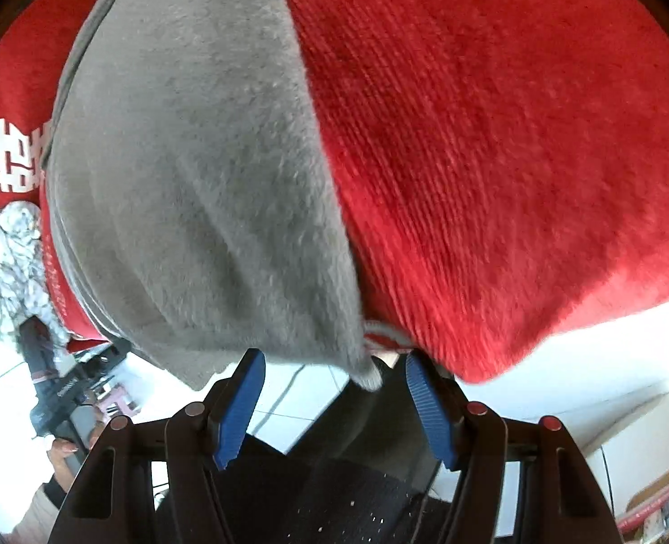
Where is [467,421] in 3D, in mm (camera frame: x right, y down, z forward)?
(42, 47, 71)

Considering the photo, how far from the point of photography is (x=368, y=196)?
75 millimetres

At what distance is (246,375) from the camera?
99mm

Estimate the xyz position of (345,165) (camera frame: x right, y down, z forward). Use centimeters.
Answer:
(0.3, -2.9, 7.3)

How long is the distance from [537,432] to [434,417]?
39 mm

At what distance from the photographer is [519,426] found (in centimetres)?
6.7

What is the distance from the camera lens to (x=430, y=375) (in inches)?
3.76

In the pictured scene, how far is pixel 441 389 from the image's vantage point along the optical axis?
8.8 cm

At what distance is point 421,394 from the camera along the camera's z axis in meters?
0.098

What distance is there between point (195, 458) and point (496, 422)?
0.294ft

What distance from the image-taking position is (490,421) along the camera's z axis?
0.220 feet

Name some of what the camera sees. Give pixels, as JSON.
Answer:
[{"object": "red cloth", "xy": [499, 178]}]

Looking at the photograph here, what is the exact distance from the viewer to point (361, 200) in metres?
0.075
